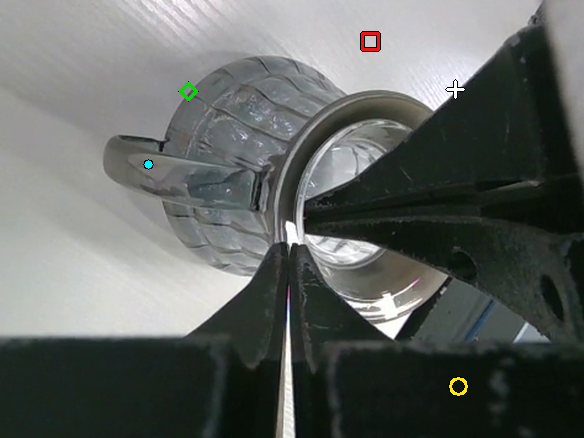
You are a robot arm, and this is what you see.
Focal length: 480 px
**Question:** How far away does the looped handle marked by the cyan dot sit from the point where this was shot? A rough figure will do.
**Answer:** 17 centimetres

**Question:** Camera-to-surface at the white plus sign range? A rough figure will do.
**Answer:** 32 centimetres

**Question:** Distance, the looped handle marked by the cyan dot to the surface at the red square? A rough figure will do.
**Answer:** 16 centimetres

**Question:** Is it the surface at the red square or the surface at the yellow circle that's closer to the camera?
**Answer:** the surface at the yellow circle

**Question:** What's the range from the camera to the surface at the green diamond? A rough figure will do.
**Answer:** 23 centimetres

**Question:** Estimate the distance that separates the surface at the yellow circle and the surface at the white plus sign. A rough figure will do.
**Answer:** 31 centimetres

